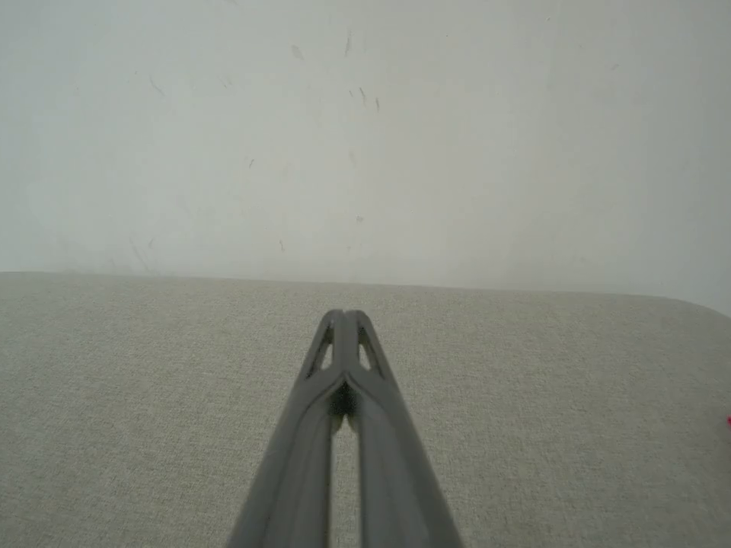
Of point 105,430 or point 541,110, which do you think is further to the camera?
point 541,110

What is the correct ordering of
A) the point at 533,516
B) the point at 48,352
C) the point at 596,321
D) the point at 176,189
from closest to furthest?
the point at 533,516, the point at 48,352, the point at 596,321, the point at 176,189

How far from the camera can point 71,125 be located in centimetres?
52.8

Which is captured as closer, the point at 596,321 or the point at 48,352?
the point at 48,352

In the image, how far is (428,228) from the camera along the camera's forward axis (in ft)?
1.816

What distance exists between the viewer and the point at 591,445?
24.9 cm

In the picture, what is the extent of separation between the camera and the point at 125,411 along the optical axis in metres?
0.260

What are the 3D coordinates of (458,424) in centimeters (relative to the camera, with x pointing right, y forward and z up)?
(6.3, 26.0, -10.3)

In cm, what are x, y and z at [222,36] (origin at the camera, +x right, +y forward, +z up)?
(-17.8, 45.4, 29.6)

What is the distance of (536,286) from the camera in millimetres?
583

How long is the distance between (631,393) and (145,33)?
65.3cm

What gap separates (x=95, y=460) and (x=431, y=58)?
499mm

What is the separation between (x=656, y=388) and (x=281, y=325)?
1.049 ft

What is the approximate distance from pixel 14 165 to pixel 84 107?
19.0 cm

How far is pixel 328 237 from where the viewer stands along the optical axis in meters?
0.578

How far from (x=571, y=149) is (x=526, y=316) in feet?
0.777

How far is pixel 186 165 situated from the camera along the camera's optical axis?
542mm

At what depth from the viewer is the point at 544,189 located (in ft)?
1.669

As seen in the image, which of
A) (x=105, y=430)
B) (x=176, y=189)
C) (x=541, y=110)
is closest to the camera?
(x=105, y=430)

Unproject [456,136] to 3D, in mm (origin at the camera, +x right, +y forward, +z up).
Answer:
(115, 486, 175)

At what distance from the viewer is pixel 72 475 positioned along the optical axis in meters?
0.217

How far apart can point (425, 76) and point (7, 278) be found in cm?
63.4

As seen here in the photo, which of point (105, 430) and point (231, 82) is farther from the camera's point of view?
point (231, 82)
